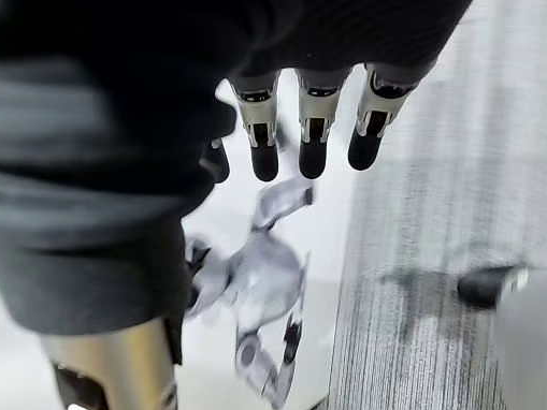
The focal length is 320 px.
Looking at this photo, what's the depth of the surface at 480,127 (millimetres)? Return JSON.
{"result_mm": 513}
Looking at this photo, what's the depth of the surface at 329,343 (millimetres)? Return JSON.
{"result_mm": 517}
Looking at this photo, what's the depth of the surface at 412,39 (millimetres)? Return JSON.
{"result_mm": 68}
